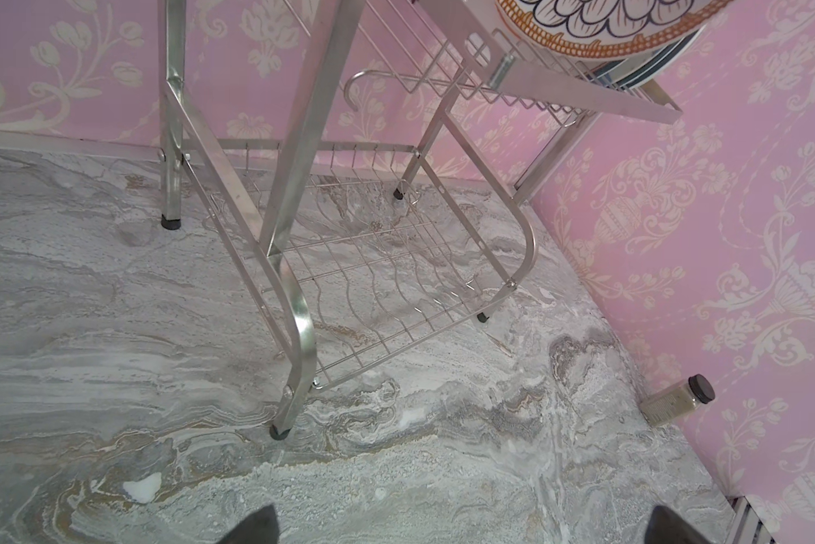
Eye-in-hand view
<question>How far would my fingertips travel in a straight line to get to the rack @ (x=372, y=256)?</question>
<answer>approx. 449mm</answer>
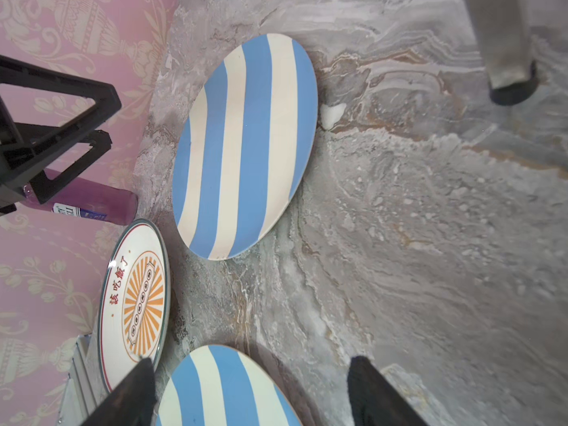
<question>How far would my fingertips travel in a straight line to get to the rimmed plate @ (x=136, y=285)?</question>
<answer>approx. 314mm</answer>
